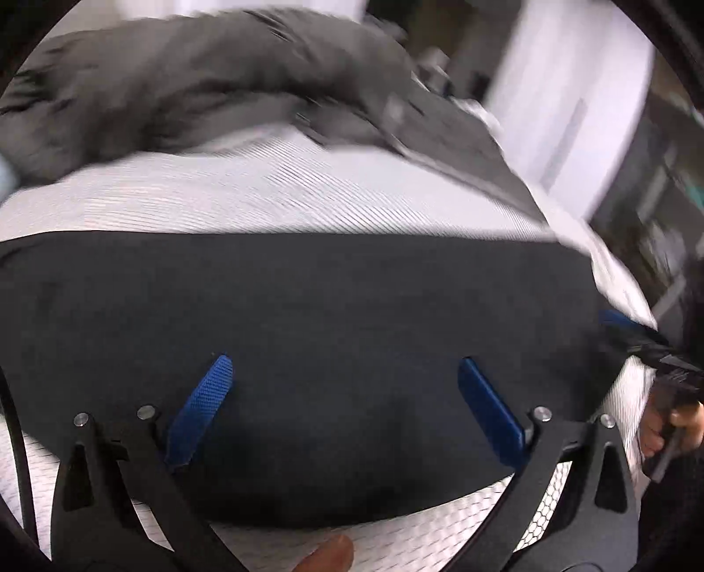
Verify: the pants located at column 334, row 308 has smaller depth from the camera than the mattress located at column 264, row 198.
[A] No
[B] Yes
B
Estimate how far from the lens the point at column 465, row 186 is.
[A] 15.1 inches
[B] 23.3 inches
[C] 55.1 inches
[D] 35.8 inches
B
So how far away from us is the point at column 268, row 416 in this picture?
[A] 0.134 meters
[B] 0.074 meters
A
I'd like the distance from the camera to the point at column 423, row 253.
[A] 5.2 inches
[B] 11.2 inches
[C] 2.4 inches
B
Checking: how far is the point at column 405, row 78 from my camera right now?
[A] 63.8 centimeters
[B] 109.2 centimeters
A
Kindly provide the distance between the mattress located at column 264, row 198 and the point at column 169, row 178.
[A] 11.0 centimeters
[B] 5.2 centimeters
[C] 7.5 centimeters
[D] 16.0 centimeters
D
